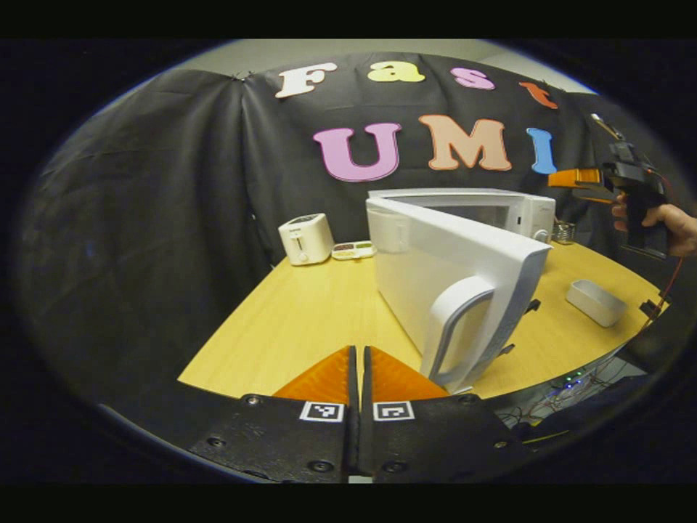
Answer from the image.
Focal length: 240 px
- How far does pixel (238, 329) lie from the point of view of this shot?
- ~43.5 cm
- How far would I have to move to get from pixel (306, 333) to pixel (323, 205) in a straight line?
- ~60.2 cm
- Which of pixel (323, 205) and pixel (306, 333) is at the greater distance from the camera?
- Pixel (323, 205)
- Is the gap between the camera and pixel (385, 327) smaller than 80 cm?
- Yep
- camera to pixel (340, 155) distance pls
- ~76.7 cm
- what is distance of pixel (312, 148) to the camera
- ~75.9 cm
